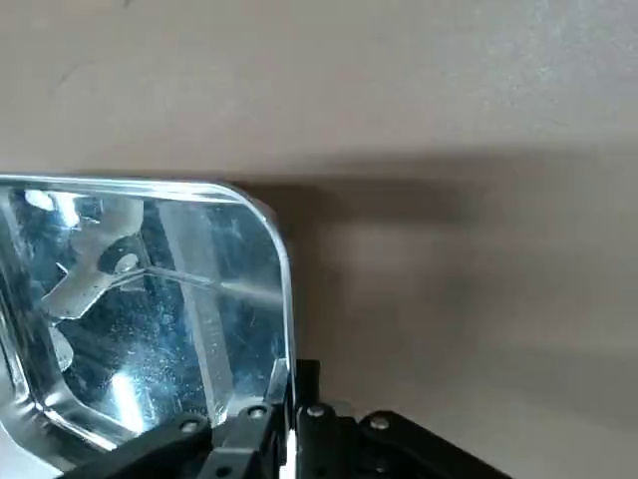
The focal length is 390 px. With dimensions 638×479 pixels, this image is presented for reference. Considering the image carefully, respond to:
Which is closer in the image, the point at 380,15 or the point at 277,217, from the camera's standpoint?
the point at 380,15

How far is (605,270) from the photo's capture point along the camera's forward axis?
14.1 cm

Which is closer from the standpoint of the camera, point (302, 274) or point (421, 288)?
point (421, 288)

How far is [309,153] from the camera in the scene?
176 mm

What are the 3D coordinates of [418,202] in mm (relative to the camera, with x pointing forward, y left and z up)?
(163, -41, 16)

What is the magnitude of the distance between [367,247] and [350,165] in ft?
0.12

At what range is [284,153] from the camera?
0.595ft

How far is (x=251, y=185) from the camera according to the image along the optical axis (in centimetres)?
19.4

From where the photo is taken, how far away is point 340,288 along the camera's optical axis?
189 millimetres

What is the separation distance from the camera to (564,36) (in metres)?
0.13

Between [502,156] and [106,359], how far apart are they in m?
0.27

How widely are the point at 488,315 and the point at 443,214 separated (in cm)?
4.8

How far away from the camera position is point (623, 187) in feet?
0.43

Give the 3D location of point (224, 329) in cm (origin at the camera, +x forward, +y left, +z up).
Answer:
(21.3, 5.3, -4.9)

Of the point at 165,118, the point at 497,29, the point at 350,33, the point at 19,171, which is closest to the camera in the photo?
the point at 497,29

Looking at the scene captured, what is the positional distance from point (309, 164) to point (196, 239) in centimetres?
7.4

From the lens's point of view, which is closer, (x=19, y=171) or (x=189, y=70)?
(x=189, y=70)

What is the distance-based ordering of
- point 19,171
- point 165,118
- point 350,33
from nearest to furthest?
1. point 350,33
2. point 165,118
3. point 19,171

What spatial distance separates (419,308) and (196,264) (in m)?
0.12

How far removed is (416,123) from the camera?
0.506 ft

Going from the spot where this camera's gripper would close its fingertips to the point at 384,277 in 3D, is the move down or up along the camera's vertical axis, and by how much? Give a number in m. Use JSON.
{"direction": "up", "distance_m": 0.038}

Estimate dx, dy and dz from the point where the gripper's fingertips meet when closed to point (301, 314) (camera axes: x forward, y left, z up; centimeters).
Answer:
(4.7, 0.1, 1.6)

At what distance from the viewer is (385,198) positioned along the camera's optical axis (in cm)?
16.8

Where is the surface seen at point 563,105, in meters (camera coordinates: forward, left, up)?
(0.133, -0.084, 0.047)

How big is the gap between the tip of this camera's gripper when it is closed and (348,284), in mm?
51

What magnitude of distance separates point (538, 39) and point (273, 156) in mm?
114

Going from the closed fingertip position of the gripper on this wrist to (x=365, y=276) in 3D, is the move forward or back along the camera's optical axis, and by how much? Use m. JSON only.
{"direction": "forward", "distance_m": 0.026}
